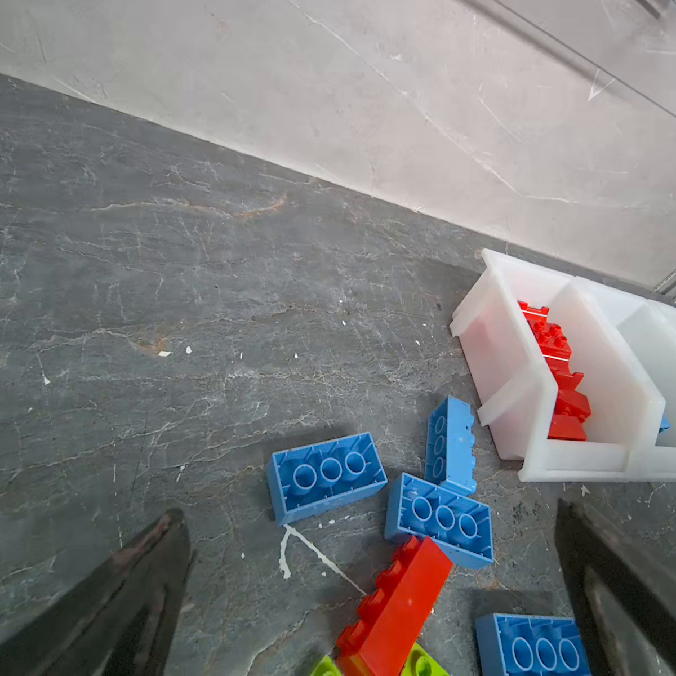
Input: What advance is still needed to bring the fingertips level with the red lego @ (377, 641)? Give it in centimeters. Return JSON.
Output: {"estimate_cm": 3.0}
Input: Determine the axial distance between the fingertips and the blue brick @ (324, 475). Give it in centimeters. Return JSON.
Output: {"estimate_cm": 10.4}
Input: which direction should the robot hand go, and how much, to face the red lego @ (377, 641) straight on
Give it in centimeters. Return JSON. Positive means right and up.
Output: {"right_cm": 0.0, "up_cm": -10.9}
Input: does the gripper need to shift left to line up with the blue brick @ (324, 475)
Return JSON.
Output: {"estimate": true}
